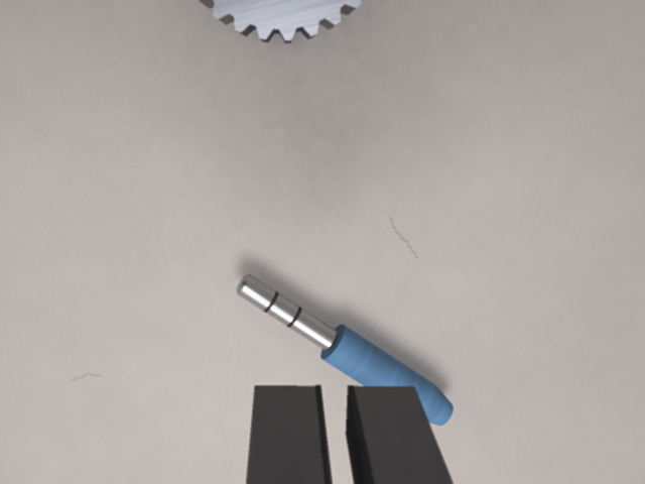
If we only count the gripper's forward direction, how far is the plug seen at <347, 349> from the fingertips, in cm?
4.2 centimetres
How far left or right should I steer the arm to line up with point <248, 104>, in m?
left by 0.019 metres
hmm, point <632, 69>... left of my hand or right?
right
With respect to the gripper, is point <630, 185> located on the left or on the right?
right
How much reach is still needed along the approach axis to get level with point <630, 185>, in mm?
53 millimetres
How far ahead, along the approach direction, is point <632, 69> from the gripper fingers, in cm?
5.3 centimetres
